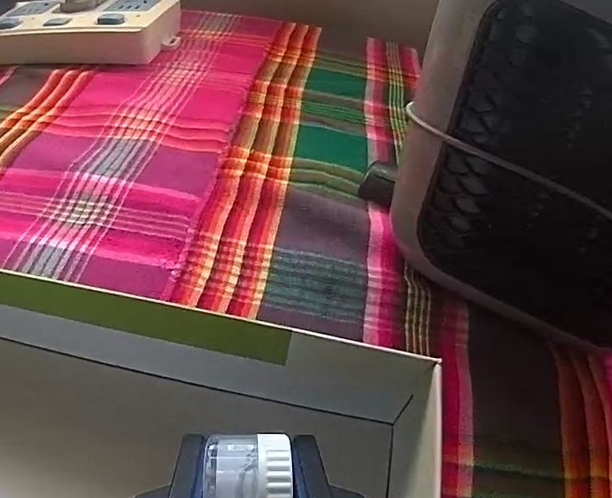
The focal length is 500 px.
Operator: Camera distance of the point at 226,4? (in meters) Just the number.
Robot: 0.430
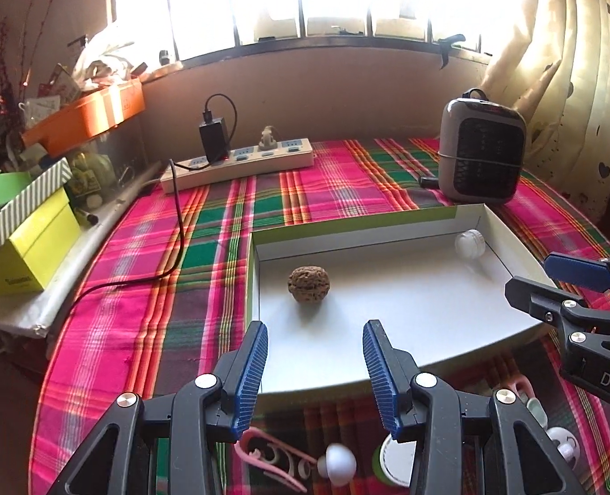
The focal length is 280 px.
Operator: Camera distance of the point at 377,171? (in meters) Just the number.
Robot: 0.393
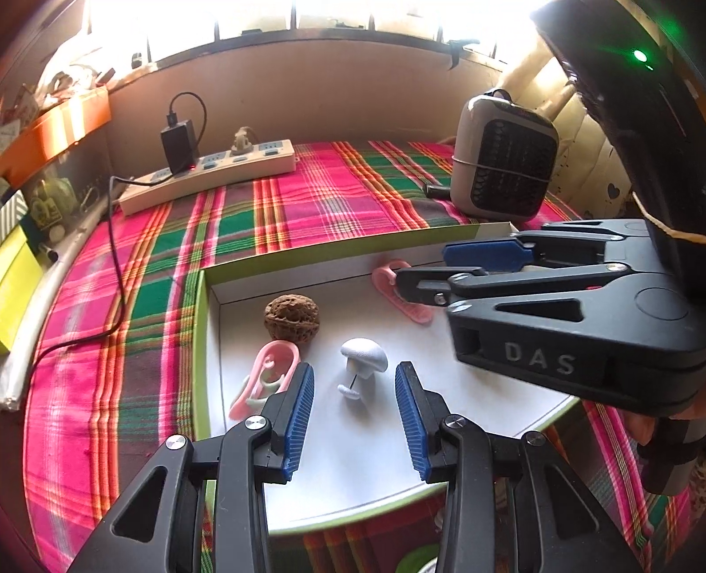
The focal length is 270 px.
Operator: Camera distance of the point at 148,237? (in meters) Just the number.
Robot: 0.232
